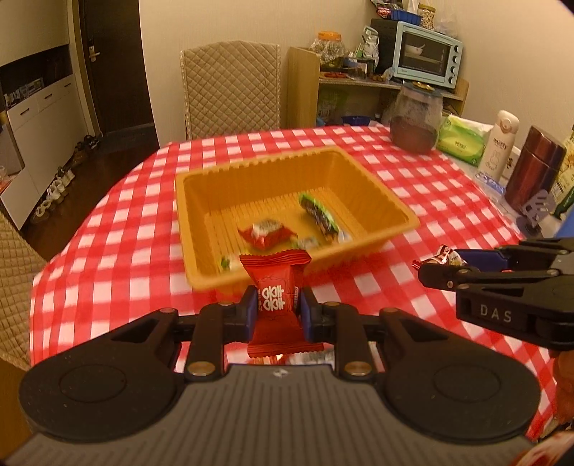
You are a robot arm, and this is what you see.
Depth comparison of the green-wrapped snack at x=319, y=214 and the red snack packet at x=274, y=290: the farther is the green-wrapped snack.
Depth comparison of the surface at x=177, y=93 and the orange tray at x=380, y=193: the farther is the surface at x=177, y=93.
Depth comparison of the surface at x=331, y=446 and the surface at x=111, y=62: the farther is the surface at x=111, y=62.
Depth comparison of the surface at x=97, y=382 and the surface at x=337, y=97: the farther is the surface at x=337, y=97.
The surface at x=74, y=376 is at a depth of 0.044 m.
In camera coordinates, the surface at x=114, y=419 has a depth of 0.036 m.
